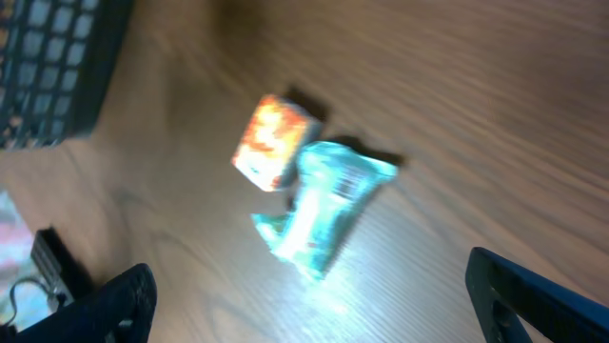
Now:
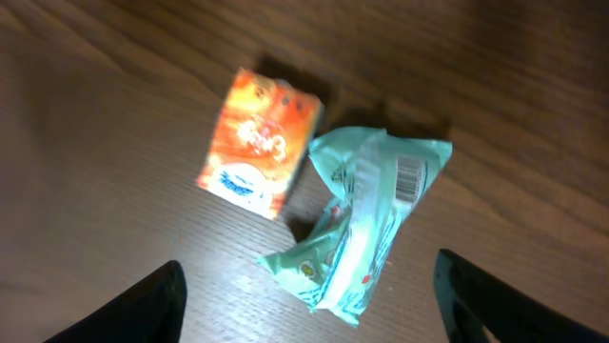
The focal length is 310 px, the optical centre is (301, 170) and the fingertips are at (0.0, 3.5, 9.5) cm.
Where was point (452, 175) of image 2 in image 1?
[404, 192]
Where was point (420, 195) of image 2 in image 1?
[357, 196]
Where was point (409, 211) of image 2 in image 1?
[350, 207]
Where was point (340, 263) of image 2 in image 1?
[289, 227]
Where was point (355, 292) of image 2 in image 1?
[303, 252]
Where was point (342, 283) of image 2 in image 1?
[293, 243]
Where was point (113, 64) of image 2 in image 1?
[210, 80]
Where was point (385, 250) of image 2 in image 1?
[328, 229]
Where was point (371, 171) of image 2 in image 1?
[324, 172]
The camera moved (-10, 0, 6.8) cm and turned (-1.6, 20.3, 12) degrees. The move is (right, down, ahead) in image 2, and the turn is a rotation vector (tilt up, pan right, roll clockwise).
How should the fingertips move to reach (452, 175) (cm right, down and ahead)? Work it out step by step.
Match in image 1: (404, 192)
Lens distortion: small
Corrected for the turn = (404, 192) rotated by (1.6, -20.3, -12) degrees = (293, 173)
Disparity in x = 293 - 452 = -159 px
Pixels from centre = 293 - 301 = -8 px
Depth = (focal length * move right - pixels from centre * move ahead) / disparity = (310 * (-10) - (-8) * 6.8) / (-159) = (-3100 - (-54.4)) / (-159) = -3045.6 / (-159) = 19.2 cm
Right of the camera = (x - centre x) * depth / focal length = (452 - 301) * 19.2 / 310 = 9.4 cm
Down from the camera = (y - centre y) * depth / focal length = (175 - 170) * 19.2 / 310 = 0.3 cm
Offset = (right, down, depth) - fingertips = (9.4, 0.3, 19.2) - (0.0, 3.5, 9.5) = (9.4, -3.2, 9.7) cm
Between the fingers? no
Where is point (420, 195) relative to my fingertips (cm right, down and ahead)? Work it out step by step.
Match in image 1: (357, 196)
Lens distortion: small
Corrected for the turn = (357, 196) rotated by (1.6, -20.3, -12) degrees = (250, 187)
Disparity in x = 250 - 420 = -170 px
Pixels from centre = 250 - 301 = -51 px
Depth = (focal length * move right - pixels from centre * move ahead) / disparity = (310 * (-10) - (-51) * 6.8) / (-170) = (-3100 - (-346.8)) / (-170) = -2753.2 / (-170) = 16.2 cm
Right of the camera = (x - centre x) * depth / focal length = (420 - 301) * 16.2 / 310 = 6.2 cm
Down from the camera = (y - centre y) * depth / focal length = (195 - 170) * 16.2 / 310 = 1.3 cm
Offset = (right, down, depth) - fingertips = (6.2, 1.3, 16.2) - (0.0, 3.5, 9.5) = (6.2, -2.2, 6.7) cm
Between the fingers? no
